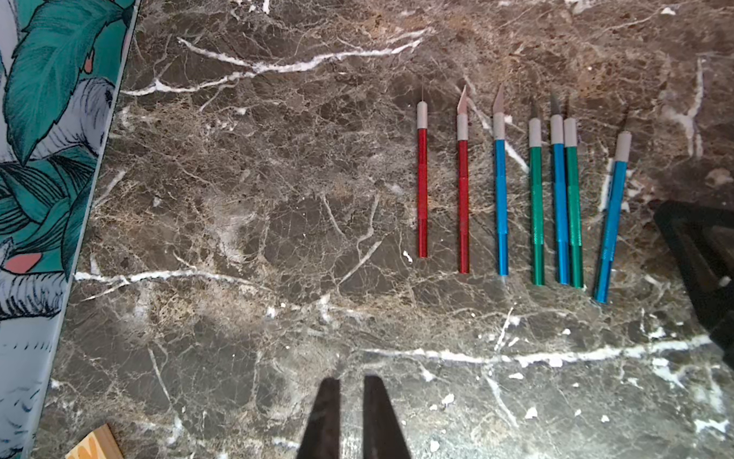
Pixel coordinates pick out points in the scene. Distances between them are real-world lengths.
Between point 503,206 and point 413,169, the distance is 2.8 inches.
The depth of point 253,268 is 11.7 inches.
Between point 653,329 and point 372,11, the nearer to the camera turns out to be point 653,329.
